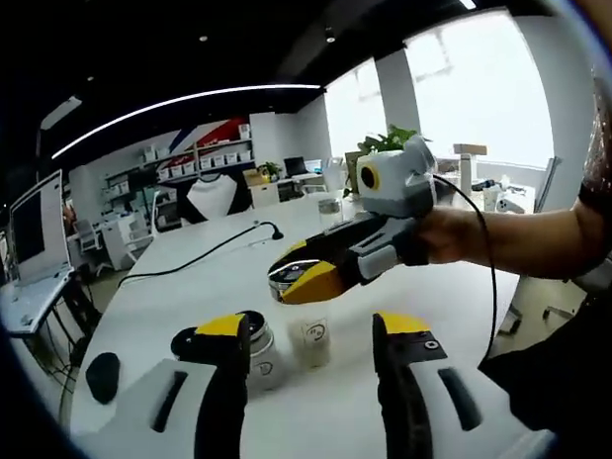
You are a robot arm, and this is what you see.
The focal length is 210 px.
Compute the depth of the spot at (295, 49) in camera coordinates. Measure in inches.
Around 92.8 in
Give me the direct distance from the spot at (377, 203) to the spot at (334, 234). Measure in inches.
Around 2.3 in
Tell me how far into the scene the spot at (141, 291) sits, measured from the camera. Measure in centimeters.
Around 39.4 cm
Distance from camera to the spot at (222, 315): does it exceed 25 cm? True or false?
True
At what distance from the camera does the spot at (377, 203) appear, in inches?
Around 8.1 in
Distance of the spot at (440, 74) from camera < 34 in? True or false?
False
